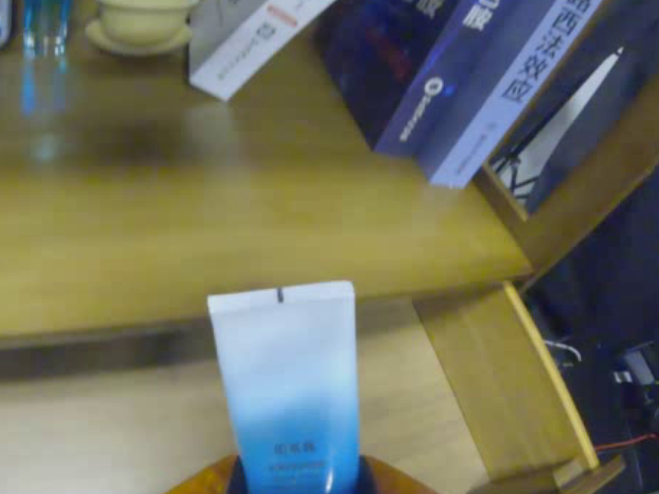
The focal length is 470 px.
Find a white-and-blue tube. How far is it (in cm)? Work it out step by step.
Location: (289, 429)
Opposite edges: (242, 462), (358, 451)
Size in the image = sqrt((358 - 242)^2 + (462 - 451)^2) = 117 px
Physical size: about 3.2 cm
Distance from the camera = focal length * physical size / size in the image = 470 * 3.2 / 117 = 12.9 cm
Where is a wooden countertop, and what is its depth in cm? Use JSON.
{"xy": [123, 241], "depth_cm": 21.7}
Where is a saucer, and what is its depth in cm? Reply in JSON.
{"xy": [126, 49], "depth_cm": 29.6}
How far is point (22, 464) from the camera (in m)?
0.238
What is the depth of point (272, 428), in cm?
11.9
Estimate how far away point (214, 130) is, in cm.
29.0
